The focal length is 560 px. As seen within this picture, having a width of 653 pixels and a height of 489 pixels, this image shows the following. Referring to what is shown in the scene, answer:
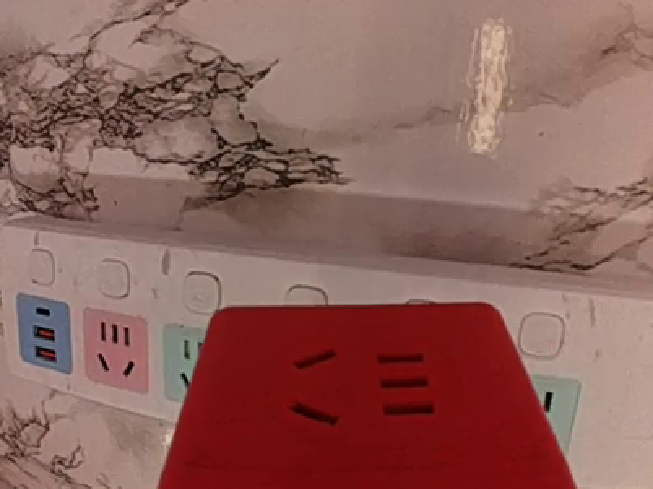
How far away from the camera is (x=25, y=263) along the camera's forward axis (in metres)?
0.234

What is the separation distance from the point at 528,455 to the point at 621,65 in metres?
0.177

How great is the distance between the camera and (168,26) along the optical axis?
0.235 m

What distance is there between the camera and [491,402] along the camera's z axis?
0.269ft

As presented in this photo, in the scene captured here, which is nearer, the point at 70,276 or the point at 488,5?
the point at 488,5

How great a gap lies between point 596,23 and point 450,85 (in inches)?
2.55

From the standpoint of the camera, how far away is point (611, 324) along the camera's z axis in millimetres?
174

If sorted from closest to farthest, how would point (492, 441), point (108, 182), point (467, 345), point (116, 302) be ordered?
point (492, 441) < point (467, 345) < point (116, 302) < point (108, 182)

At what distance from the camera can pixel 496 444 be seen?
0.074 m

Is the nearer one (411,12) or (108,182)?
(411,12)

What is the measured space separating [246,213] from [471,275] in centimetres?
9.8

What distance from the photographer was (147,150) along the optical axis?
0.244 m

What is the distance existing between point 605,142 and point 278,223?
0.443 feet

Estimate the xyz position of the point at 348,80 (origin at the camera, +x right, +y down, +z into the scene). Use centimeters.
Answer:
(0.9, -6.5, 21.8)

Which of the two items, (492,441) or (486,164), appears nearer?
(492,441)

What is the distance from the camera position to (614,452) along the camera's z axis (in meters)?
0.177

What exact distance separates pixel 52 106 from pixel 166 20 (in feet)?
0.250

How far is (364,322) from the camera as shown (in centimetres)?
10.3

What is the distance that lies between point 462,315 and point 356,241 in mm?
121

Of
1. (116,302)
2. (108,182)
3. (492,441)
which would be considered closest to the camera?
(492,441)

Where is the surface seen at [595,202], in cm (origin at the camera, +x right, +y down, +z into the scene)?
(10.3, -1.6, 19.9)

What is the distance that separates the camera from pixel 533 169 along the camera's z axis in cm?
20.4

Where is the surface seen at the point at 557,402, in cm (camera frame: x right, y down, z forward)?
(8.1, 5.6, 18.1)
